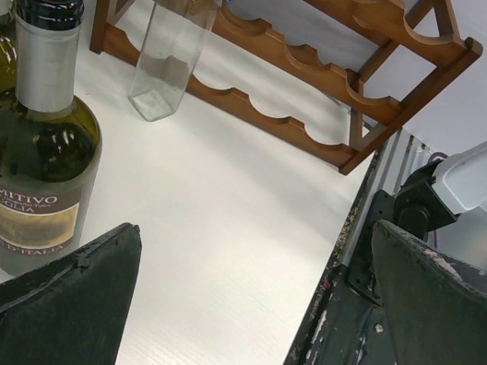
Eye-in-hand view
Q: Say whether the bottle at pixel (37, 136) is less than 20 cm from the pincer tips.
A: Yes
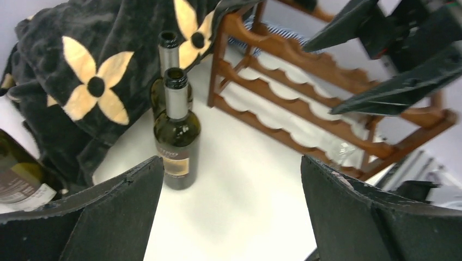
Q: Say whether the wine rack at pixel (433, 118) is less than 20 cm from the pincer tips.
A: No
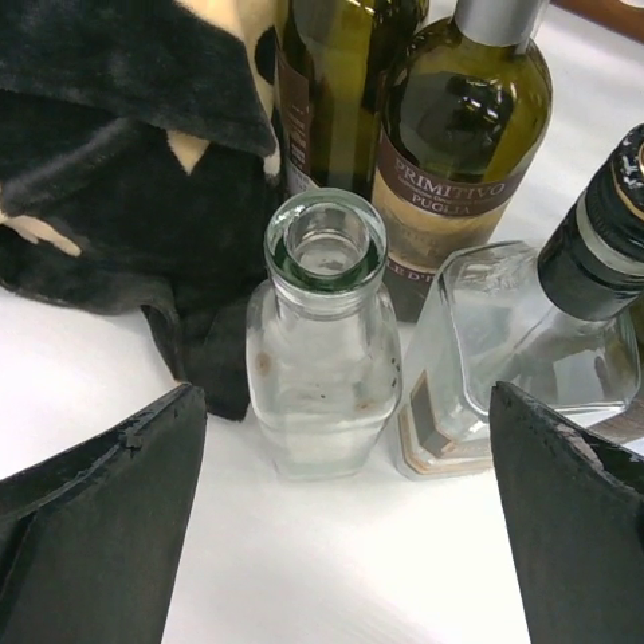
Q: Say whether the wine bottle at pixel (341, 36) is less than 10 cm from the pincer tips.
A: No
